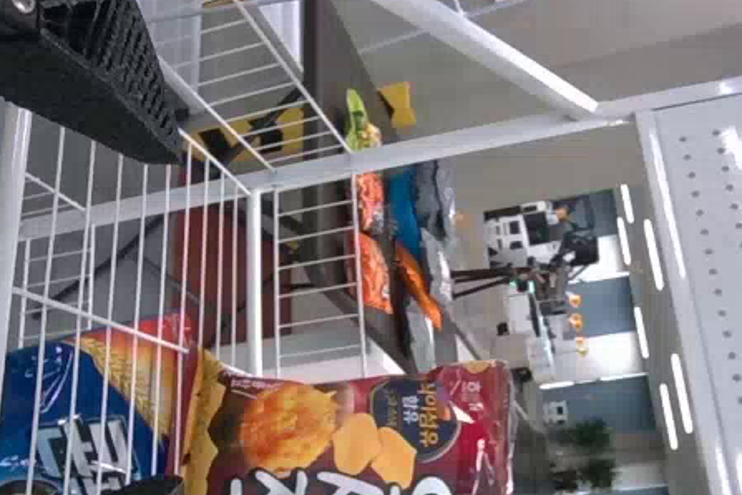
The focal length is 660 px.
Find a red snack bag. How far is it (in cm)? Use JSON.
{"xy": [375, 465], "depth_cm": 45.1}
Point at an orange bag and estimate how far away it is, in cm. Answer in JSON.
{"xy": [409, 269], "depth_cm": 167.7}
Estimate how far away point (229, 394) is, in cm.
45.1
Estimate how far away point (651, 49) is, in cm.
191.1
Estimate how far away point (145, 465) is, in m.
0.422
